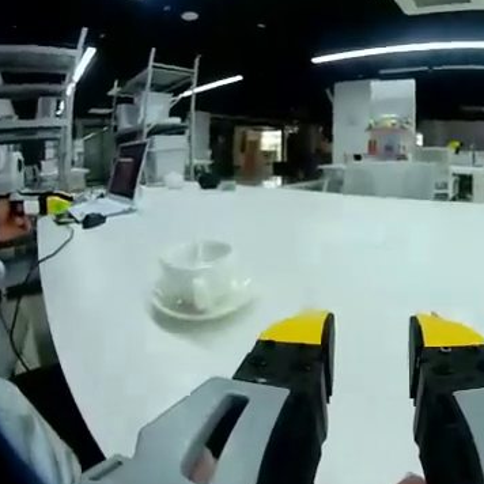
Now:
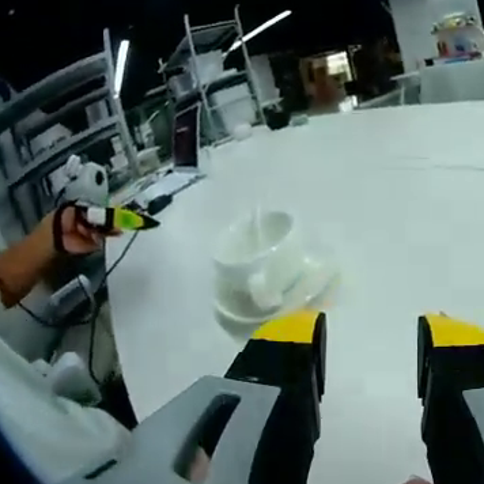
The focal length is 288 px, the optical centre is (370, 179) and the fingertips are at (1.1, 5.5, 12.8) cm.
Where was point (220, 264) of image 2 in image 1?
[167, 266]
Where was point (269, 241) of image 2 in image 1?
[208, 262]
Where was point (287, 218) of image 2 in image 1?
[226, 247]
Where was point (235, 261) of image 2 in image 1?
[180, 267]
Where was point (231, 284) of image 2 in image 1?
[172, 286]
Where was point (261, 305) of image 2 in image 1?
[198, 303]
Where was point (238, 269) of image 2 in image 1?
[181, 274]
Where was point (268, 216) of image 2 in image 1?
[209, 243]
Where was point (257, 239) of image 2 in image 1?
[198, 257]
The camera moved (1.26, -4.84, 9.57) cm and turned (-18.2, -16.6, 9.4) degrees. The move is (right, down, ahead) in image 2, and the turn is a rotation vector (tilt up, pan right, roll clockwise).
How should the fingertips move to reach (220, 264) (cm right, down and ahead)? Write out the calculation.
Same point in image 1: (167, 266)
Lens distortion: too large to triangulate
Depth by eye ≈ 23.9 cm
Right of the camera ≈ -14.2 cm
Down from the camera ≈ 8.0 cm
Offset = (right, down, depth) − fingertips = (-14.2, 8.0, 23.9) − (1.1, 5.5, 12.8) = (-15.3, 2.5, 11.1) cm
If I closed now, would that point be between the fingertips? no
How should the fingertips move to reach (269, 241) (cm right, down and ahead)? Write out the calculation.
Same point in image 1: (208, 262)
Lens distortion: too large to triangulate
Depth by eye ≈ 29.8 cm
Right of the camera ≈ -11.1 cm
Down from the camera ≈ 6.8 cm
Offset = (right, down, depth) − fingertips = (-11.1, 6.8, 29.8) − (1.1, 5.5, 12.8) = (-12.2, 1.3, 17.0) cm
If I closed now, would that point be between the fingertips? no
